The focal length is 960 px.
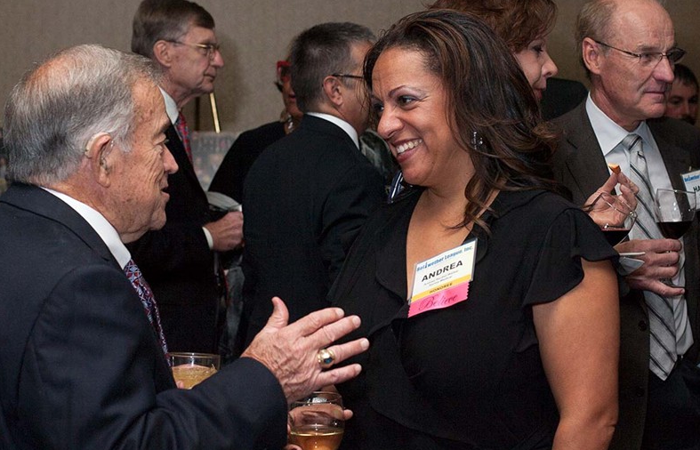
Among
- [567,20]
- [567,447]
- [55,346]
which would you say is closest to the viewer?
[55,346]

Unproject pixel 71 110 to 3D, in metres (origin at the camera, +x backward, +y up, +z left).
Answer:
(-1.54, 0.19, 0.45)

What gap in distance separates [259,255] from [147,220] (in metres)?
1.37

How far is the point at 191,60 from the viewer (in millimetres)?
3783

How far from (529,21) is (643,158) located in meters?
0.53

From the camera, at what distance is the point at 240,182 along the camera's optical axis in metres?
4.35

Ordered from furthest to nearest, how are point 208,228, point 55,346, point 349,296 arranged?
1. point 208,228
2. point 349,296
3. point 55,346

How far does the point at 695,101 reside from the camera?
5.15m

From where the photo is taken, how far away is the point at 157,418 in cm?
139

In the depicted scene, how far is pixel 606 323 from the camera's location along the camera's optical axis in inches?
68.5

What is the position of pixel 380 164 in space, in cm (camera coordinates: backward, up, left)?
(-348, 22, -11)

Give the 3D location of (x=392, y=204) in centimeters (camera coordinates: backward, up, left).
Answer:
(-218, 5, -10)

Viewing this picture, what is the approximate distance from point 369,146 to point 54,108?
204 centimetres

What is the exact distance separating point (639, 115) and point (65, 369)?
6.08 feet

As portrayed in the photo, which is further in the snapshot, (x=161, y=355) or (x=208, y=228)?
(x=208, y=228)

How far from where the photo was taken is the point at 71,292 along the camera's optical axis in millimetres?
1357

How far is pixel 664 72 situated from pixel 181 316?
1.74m

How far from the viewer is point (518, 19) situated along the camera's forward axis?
247 centimetres

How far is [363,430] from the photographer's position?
1978 mm

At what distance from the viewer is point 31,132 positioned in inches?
60.7

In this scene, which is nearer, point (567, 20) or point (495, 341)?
point (495, 341)

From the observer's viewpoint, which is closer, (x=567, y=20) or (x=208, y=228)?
(x=208, y=228)

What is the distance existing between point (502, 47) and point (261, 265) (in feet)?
4.31
